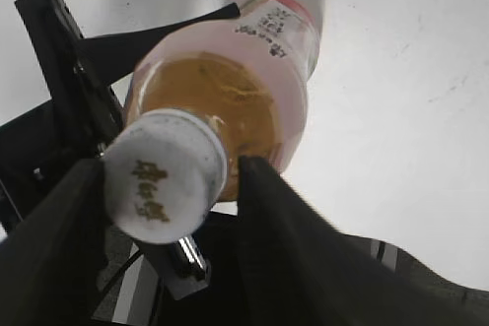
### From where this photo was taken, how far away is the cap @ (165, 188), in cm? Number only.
10.5

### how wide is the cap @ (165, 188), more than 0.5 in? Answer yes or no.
Yes.

